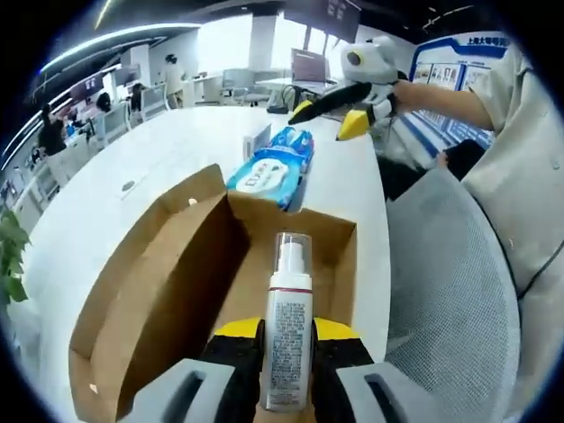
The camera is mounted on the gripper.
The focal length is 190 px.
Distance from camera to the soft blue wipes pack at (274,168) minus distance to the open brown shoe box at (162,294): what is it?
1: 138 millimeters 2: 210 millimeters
2
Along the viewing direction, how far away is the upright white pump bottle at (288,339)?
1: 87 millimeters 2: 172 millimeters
1
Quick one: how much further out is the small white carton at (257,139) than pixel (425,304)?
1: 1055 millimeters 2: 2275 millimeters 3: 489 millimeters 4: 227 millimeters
4
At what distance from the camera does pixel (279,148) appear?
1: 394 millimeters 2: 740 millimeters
1
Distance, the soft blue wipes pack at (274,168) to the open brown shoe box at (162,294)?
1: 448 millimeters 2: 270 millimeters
2
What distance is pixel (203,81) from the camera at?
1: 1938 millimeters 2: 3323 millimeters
2
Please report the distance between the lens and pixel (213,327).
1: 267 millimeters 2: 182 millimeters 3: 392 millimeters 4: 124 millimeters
2
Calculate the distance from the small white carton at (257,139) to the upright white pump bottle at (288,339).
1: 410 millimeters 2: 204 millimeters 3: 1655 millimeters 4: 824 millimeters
1
